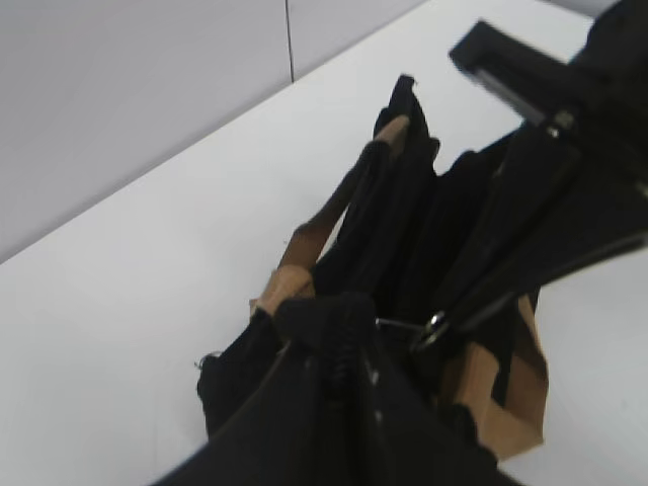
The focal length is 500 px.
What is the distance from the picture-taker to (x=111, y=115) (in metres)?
0.474

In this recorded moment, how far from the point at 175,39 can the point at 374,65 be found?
0.250 m

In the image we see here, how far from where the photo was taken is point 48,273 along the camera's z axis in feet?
1.447

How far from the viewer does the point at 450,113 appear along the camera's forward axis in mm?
578

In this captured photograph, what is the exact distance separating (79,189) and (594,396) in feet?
1.567

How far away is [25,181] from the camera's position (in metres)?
0.450

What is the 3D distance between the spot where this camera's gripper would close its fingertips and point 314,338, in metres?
0.017

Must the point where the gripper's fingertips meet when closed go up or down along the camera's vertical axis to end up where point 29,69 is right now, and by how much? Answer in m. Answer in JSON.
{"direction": "up", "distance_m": 0.158}

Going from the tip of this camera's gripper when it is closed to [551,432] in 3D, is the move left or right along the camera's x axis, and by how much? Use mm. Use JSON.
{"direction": "right", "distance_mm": 150}

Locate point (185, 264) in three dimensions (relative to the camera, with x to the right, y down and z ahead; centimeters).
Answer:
(-12.7, 3.2, 45.0)

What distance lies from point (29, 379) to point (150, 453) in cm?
11.9

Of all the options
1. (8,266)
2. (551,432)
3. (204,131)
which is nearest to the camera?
(551,432)

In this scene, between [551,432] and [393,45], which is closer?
[551,432]

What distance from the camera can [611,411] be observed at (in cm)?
34.7

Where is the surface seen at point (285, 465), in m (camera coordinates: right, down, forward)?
(-0.005, 0.031, 0.065)

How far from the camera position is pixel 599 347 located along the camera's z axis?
380 millimetres

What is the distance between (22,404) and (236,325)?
0.543ft

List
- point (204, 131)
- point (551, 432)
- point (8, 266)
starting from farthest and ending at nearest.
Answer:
point (204, 131)
point (8, 266)
point (551, 432)

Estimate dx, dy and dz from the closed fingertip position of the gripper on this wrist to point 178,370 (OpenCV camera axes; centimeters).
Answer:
(-11.7, 7.7, 26.8)

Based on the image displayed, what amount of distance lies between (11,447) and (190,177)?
0.900 feet

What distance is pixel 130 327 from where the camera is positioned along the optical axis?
40.9cm

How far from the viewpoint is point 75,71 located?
424 millimetres

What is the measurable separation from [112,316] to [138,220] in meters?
0.104

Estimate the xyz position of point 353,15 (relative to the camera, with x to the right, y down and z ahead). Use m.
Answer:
(0.037, -0.288, 0.675)

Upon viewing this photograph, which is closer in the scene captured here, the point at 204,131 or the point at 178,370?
the point at 178,370

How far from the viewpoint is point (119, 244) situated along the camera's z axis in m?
0.462
